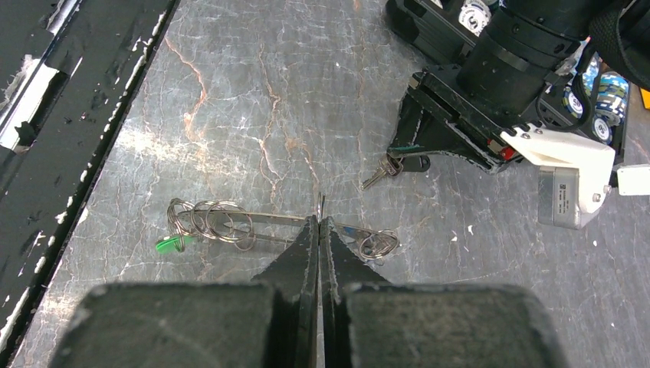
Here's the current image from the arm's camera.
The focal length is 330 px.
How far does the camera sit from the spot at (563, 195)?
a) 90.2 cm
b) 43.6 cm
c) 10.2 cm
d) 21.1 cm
d
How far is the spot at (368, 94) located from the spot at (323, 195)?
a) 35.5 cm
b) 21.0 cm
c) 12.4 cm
c
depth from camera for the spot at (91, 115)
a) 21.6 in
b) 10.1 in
b
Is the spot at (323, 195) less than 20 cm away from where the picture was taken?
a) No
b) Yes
a
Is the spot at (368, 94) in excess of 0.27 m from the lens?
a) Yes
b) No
a
